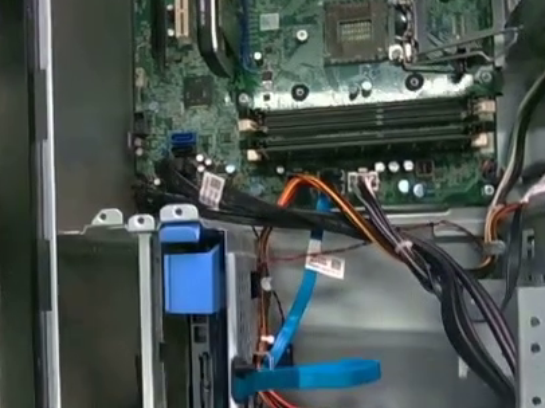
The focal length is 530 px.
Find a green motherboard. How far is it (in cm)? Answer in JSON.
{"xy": [330, 95], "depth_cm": 36.0}
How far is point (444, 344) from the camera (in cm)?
36.4
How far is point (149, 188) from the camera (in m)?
0.345
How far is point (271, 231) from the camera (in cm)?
32.1
